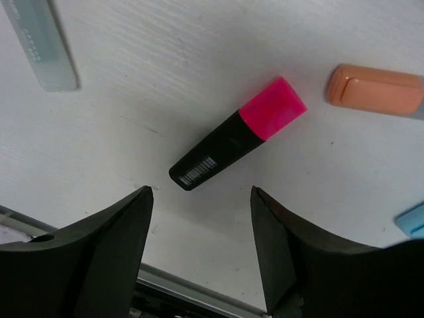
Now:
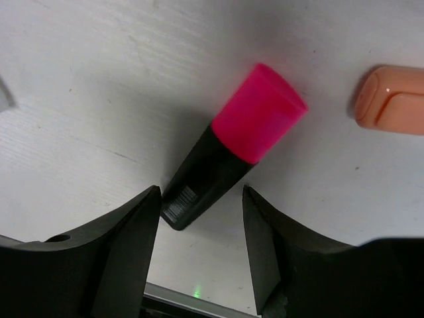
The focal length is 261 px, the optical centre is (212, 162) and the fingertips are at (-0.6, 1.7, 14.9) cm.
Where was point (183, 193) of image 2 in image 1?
[203, 163]
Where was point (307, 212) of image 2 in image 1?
[297, 184]
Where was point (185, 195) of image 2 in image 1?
[205, 164]
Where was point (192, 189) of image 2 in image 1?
[213, 159]
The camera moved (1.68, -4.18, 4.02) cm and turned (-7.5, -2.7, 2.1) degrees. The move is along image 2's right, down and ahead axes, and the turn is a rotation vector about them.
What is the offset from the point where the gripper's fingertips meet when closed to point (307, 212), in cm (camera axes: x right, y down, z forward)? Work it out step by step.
Same point in image 1: (297, 184)
Lens distortion: small
Without the rotation = (297, 184) rotated by (7.5, 2.7, -2.1) degrees = (311, 146)
Parallax in y = 146 − 212 = -66 px
Pixels from centre = 146 − 162 = -16 px
Depth = (focal length × move down − pixels from centre × move ahead) ÷ parallax = (261 × (-4.18) − (-16) × 4.02) ÷ (-66) = (-1090.98 − (-64.32)) ÷ (-66) = -1026.66 ÷ (-66) = 15.6 cm
Right of the camera = (x − centre x) × depth ÷ focal length = (307 − 212) × 15.6 ÷ 261 = 5.7 cm
Down from the camera = (y − centre y) × depth ÷ focal length = (212 − 162) × 15.6 ÷ 261 = 3.0 cm
Offset = (right, down, depth) − fingertips = (5.7, 3.0, 15.6) − (-0.6, 1.7, 14.9) = (6.3, 1.3, 0.7) cm
Is that point where the fingertips would close? no
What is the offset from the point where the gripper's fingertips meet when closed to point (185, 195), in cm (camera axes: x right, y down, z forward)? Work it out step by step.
Same point in image 1: (205, 164)
Lens distortion: small
Without the rotation = (205, 164) rotated by (7.5, 2.7, -2.1) degrees = (217, 130)
Parallax in y = 130 − 195 = -65 px
Pixels from centre = 130 − 162 = -32 px
Depth = (focal length × move down − pixels from centre × move ahead) ÷ parallax = (261 × (-4.18) − (-32) × 4.02) ÷ (-65) = (-1090.98 − (-128.64)) ÷ (-65) = -962.34 ÷ (-65) = 14.8 cm
Right of the camera = (x − centre x) × depth ÷ focal length = (185 − 212) × 14.8 ÷ 261 = -1.5 cm
Down from the camera = (y − centre y) × depth ÷ focal length = (195 − 162) × 14.8 ÷ 261 = 1.9 cm
Offset = (right, down, depth) − fingertips = (-1.5, 1.9, 14.8) − (-0.6, 1.7, 14.9) = (-0.9, 0.2, -0.1) cm
Is that point where the fingertips would close? yes
